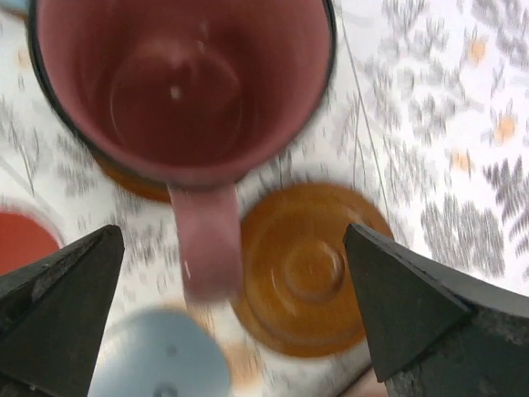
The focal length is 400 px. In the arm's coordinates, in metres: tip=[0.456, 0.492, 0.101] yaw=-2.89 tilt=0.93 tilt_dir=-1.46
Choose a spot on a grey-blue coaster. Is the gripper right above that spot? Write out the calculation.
Grey-blue coaster: pixel (160, 358)
Where the gripper would land: (207, 220)
Error right in the image ≈ -0.028 m
Error up in the image ≈ -0.081 m
Image right, in the arm's axes = (cos(yaw), sin(yaw)) = (cos(-2.89), sin(-2.89)) = (-0.969, -0.249)
Image up, in the arm's axes = (-sin(yaw), cos(yaw)) = (0.249, -0.969)
Move = error right × image right + error up × image up = -0.028 × (-0.969, -0.249) + (-0.081) × (0.249, -0.969) = (0.007, 0.085) m
Goal = tip + move = (0.456, 0.492) + (0.007, 0.085) = (0.463, 0.577) m
Distance to move = √(0.007² + 0.085²) = 0.085 m
Lined up (within 0.02 m)? 0.085 ≥ 0.02, so no
